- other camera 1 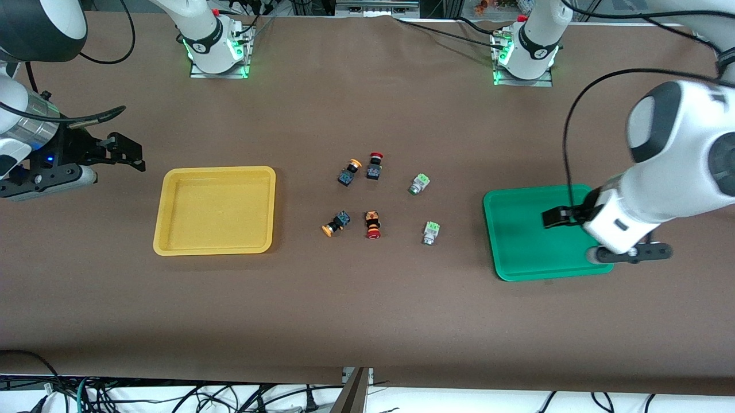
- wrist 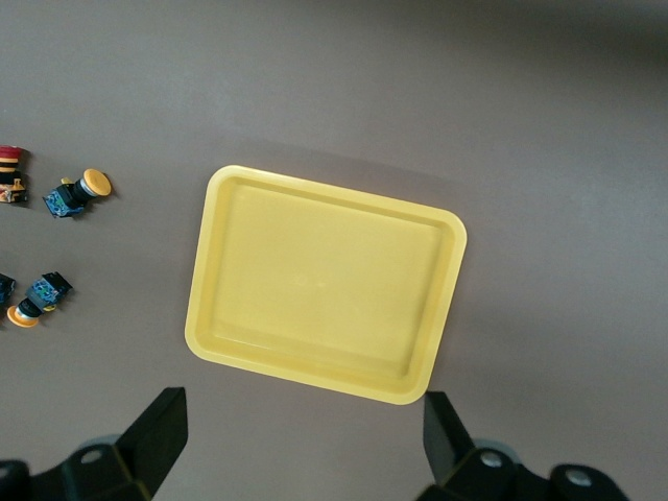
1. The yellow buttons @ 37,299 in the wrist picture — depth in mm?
551 millimeters.
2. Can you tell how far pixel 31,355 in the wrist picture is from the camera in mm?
597 millimeters.
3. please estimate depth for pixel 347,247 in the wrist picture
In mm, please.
541 millimeters.
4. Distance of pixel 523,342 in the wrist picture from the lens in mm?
544 millimeters.
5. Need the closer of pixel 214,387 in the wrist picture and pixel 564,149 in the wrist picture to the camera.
Pixel 564,149 in the wrist picture.
